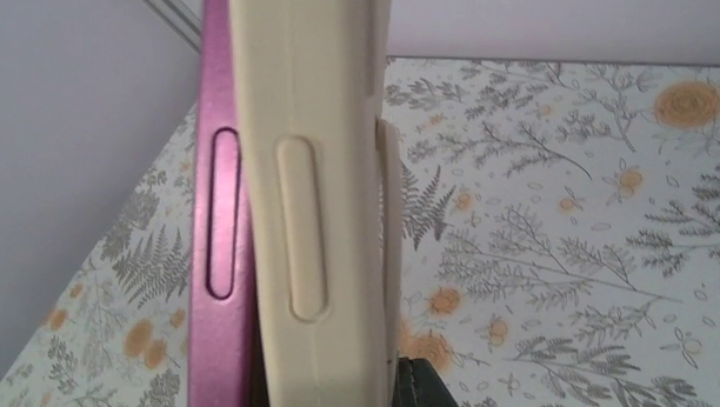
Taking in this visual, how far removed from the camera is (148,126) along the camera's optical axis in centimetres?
73.8

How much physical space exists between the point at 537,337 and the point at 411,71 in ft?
0.974

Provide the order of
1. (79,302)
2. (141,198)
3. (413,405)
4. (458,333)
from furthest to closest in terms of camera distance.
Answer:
(141,198) → (79,302) → (458,333) → (413,405)

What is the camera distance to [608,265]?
0.308 meters

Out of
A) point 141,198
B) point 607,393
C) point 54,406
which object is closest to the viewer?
point 607,393

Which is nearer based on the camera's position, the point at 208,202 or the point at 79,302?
the point at 208,202

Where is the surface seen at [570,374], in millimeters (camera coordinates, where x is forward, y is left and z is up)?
(288, -122, -99)

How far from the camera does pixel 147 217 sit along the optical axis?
632 mm

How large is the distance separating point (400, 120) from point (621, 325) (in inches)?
10.51

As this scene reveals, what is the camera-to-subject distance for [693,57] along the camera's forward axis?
0.350m

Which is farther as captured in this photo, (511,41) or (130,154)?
(130,154)

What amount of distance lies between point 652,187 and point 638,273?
0.060 meters

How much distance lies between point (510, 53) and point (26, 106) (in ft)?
1.888

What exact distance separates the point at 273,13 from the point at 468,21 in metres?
0.430

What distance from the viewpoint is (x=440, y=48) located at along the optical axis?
493 millimetres

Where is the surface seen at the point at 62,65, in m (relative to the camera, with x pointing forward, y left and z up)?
(0.648, 0.379, 0.176)

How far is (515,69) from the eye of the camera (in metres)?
0.432

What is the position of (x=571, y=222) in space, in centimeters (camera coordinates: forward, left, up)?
(33.5, -14.1, -1.3)

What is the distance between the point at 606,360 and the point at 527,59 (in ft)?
0.856

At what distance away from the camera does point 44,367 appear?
585 mm

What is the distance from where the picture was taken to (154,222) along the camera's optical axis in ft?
2.023

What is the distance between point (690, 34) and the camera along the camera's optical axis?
0.336 meters

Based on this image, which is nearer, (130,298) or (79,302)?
(130,298)
